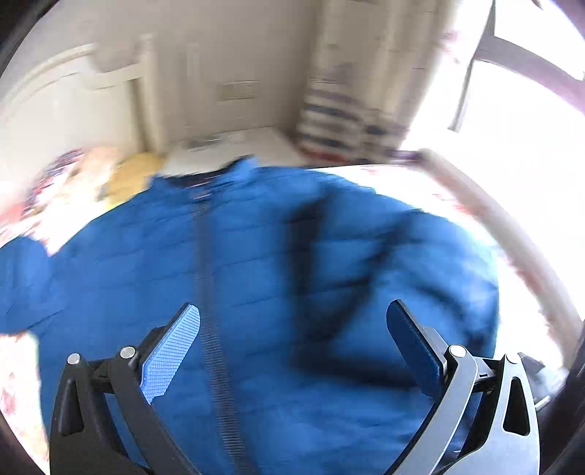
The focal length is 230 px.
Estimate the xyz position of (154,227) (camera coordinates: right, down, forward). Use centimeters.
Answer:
(-20.0, -2.1, 28.0)

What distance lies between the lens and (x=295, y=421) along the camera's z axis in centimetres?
13.3

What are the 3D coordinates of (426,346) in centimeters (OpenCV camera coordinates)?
(5.1, 4.1, 7.0)

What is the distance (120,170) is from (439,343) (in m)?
1.065

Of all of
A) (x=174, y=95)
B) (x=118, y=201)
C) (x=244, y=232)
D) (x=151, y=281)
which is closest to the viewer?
(x=151, y=281)

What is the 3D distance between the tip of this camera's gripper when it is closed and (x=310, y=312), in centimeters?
8.6

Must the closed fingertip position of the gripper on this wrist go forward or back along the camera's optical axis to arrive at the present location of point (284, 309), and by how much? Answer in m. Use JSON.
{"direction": "forward", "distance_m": 0.082}

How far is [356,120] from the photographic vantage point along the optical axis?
2.369 ft

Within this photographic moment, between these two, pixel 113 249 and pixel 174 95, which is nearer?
pixel 113 249

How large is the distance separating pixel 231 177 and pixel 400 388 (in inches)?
14.20

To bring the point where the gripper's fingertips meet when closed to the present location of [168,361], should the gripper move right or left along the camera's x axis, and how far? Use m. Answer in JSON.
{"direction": "left", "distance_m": 0.051}

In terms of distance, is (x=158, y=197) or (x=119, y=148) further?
(x=119, y=148)

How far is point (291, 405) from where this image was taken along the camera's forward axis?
144mm

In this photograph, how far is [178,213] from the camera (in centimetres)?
30.0

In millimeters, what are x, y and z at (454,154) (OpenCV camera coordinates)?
(456, -249, 489)

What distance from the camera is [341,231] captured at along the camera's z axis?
0.783 ft

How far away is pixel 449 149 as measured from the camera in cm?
51.3

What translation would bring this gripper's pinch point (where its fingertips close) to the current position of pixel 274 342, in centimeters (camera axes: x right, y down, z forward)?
(-1.8, 5.5, 5.7)

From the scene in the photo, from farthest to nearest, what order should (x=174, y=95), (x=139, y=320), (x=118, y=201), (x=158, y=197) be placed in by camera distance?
(x=174, y=95) → (x=118, y=201) → (x=158, y=197) → (x=139, y=320)

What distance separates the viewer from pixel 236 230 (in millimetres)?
284

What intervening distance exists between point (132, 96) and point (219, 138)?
478mm

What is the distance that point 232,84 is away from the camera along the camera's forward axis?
32.06 inches

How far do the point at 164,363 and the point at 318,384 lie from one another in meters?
0.133

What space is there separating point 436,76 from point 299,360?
1.882ft

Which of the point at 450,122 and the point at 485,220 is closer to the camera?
the point at 485,220

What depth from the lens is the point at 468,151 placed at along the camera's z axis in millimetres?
571

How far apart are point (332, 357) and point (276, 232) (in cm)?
16.8
